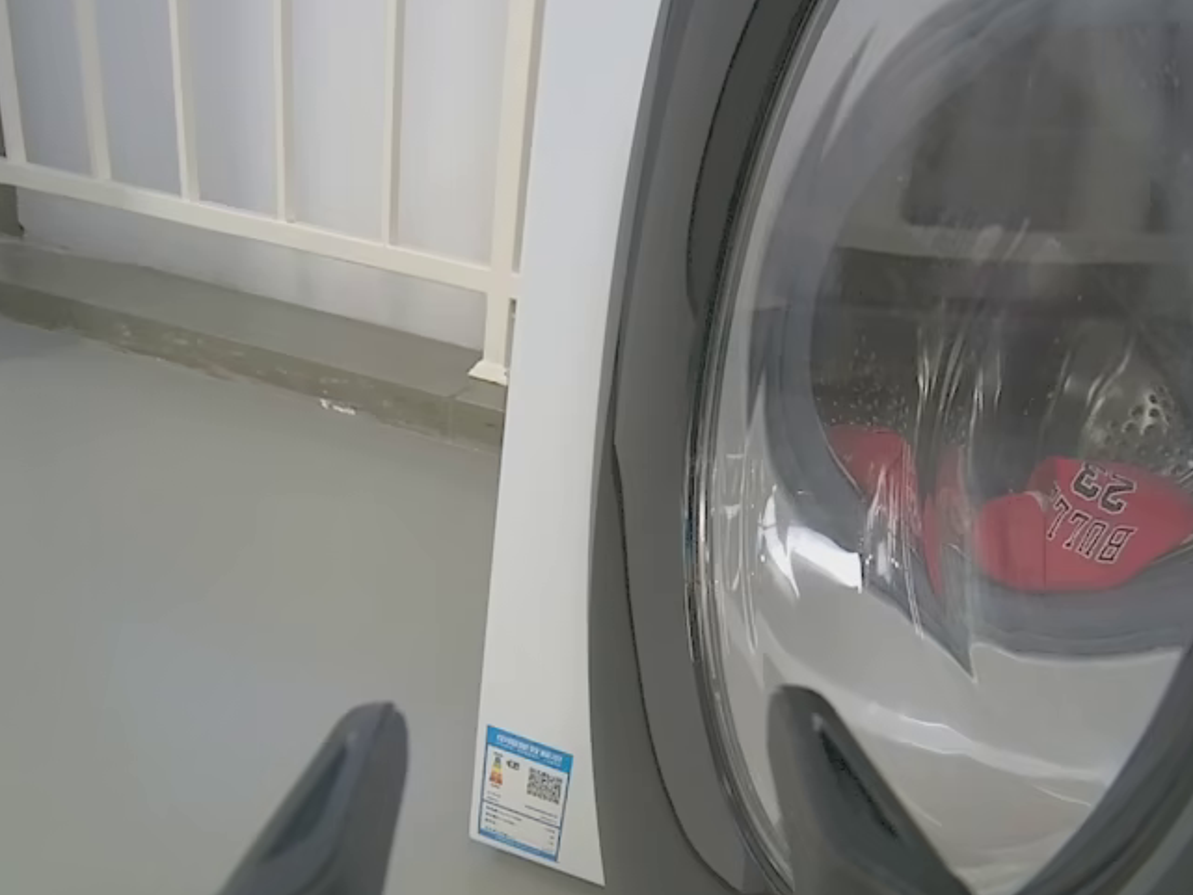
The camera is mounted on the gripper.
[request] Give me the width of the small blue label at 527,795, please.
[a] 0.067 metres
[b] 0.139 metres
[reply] a
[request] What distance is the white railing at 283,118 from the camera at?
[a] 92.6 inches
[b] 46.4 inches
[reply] b
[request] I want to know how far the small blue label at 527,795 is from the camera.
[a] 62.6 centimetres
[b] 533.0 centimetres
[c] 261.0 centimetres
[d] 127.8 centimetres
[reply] a
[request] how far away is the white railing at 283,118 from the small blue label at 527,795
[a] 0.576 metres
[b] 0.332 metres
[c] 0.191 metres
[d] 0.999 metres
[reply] d
